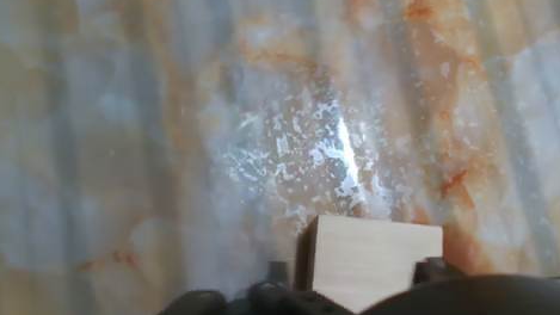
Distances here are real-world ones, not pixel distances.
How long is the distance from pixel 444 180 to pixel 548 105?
0.223 ft

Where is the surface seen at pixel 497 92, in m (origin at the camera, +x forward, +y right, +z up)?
(0.283, 0.112, 0.034)

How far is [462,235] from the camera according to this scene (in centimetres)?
26.9

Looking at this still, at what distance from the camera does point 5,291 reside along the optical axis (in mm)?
259

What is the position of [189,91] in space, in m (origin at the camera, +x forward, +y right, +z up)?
(0.278, -0.047, 0.034)

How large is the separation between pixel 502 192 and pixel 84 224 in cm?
20.8

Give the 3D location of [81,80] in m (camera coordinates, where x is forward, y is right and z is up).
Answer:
(0.276, -0.102, 0.040)

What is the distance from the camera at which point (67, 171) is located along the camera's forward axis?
26.9 centimetres

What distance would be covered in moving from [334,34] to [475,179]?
0.10 metres

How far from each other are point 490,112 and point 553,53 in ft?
0.16

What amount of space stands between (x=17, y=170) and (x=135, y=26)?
9.4 cm

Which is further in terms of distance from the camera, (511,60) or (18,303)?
(511,60)

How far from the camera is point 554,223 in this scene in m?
0.27

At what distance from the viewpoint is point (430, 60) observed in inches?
11.22

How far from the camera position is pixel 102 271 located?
0.26 m

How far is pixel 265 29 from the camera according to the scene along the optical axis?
0.935 ft

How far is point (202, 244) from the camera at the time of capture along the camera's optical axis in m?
0.27

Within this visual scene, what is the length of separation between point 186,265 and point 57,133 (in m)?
0.09

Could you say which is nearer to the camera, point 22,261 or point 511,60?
point 22,261

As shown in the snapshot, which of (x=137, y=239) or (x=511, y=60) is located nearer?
(x=137, y=239)

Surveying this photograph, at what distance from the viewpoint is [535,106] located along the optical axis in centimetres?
28.2
